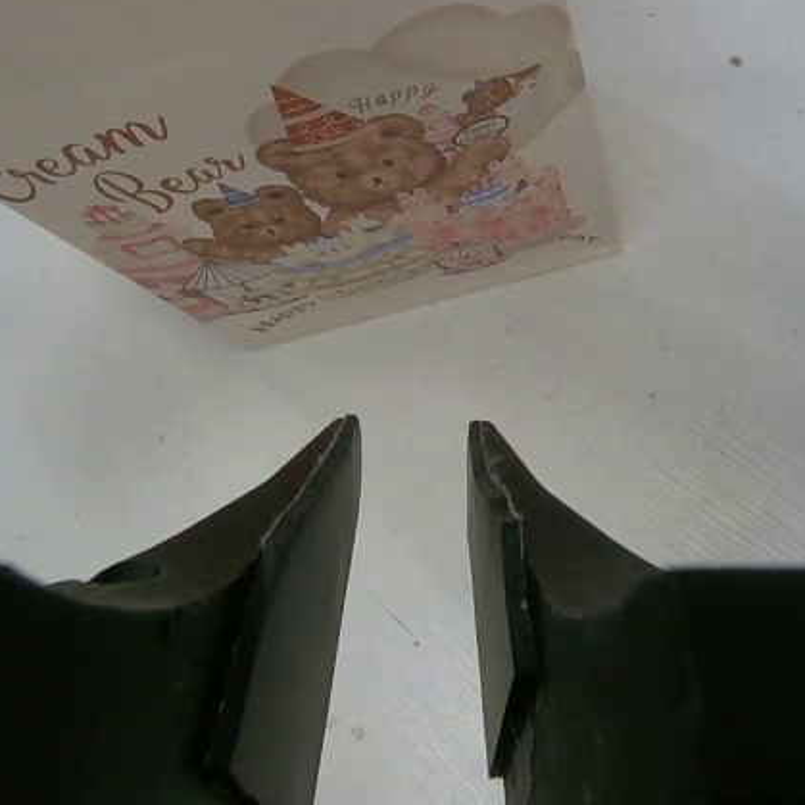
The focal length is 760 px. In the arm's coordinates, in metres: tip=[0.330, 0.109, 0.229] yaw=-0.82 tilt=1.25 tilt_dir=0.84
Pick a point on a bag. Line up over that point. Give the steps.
Bag: at (296, 102)
Going straight down, the gripper lands at: (559, 547)
Offset right in the image: about -0.048 m
Offset up in the image: about 0.113 m
Image right, in the arm's axes = (cos(yaw), sin(yaw)) = (cos(-0.82), sin(-0.82)) = (0.682, -0.731)
Image up, in the arm's axes = (-sin(yaw), cos(yaw)) = (0.731, 0.682)
Move = offset right * image right + offset up * image up = -0.048 * (0.682, -0.731) + 0.113 * (0.731, 0.682) = (0.050, 0.112) m
New position = tip + move = (0.330, 0.109) + (0.050, 0.112) = (0.380, 0.221) m
Length of the move = sqrt(0.050^2 + 0.112^2) = 0.123 m
Already lined up (within 0.02 m)? 0.123 >= 0.02, so no
